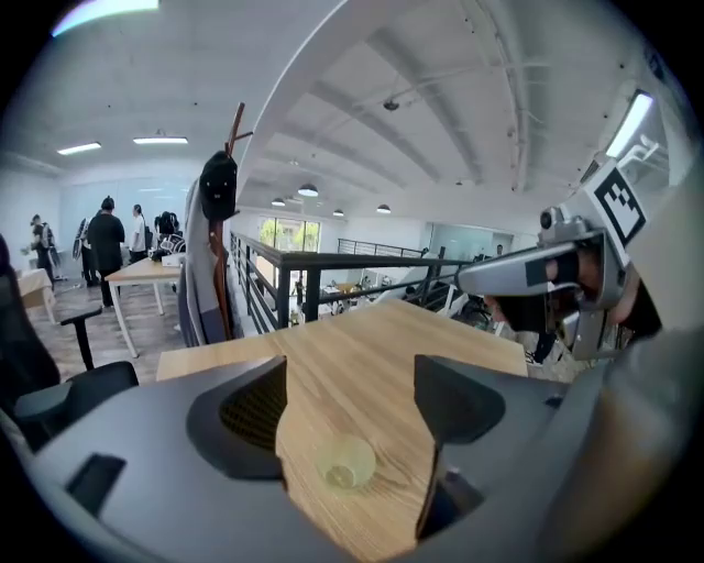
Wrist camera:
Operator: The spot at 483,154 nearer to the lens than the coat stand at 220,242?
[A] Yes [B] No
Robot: [B] No
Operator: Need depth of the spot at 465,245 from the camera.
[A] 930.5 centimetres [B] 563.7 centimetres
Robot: [B] 563.7 centimetres
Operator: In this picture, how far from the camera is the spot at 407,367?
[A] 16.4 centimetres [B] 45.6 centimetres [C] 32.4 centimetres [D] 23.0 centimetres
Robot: [B] 45.6 centimetres
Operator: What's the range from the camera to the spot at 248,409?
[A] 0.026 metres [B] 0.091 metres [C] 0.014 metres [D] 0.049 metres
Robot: [D] 0.049 metres
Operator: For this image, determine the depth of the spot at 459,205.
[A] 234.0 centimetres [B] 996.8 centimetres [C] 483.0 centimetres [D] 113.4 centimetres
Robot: [C] 483.0 centimetres
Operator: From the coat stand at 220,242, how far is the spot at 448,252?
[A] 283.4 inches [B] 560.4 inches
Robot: [A] 283.4 inches
